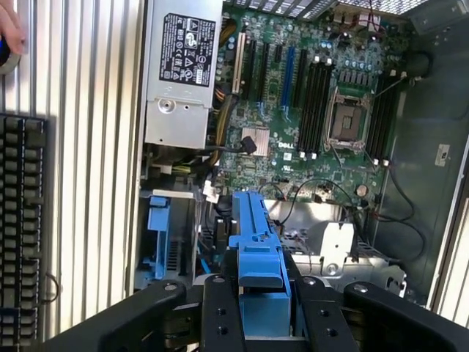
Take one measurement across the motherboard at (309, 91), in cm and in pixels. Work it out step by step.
True size: about 25.6 cm
Opposite edges: (303, 181), (315, 21)
Apparent size = sqrt((315 - 303)^2 + (181 - 21)^2) = 160 px
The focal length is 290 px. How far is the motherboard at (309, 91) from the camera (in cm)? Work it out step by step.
Distance = focal length * true size / apparent size = 290 * 25.6 / 160 = 46.4 cm
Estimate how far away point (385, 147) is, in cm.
50.4
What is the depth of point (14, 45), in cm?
39.3
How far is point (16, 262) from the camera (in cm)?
43.1
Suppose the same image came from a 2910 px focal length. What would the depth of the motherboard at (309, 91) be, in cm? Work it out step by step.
Distance = focal length * true size / apparent size = 2910 * 25.6 / 160 = 465.6 cm
